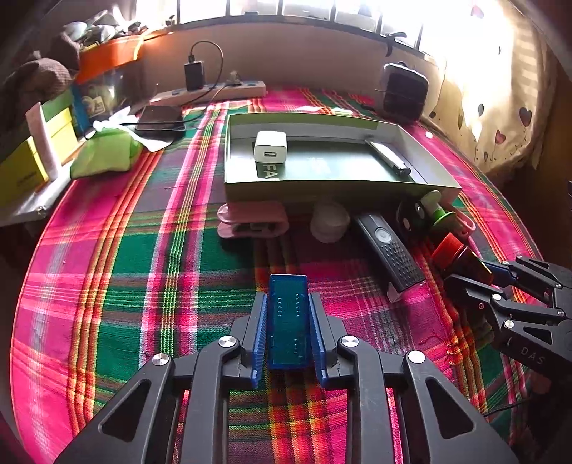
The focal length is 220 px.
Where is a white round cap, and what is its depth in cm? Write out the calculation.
Pixel: (329, 221)
Edge pixels: (312, 214), (346, 230)
Apparent size = sqrt((346 - 312)^2 + (230 - 214)^2) = 38 px
Real size: about 2.7 cm
Distance from the camera = focal length * real size / apparent size = 220 * 2.7 / 38 = 15.6 cm
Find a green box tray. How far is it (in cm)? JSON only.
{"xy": [322, 187], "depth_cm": 15.1}
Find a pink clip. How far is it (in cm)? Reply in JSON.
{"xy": [252, 220], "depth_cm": 14.0}
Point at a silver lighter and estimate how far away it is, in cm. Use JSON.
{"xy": [388, 155], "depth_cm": 23.9}
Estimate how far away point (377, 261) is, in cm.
13.5
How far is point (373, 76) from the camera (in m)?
0.469
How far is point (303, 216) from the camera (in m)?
0.172
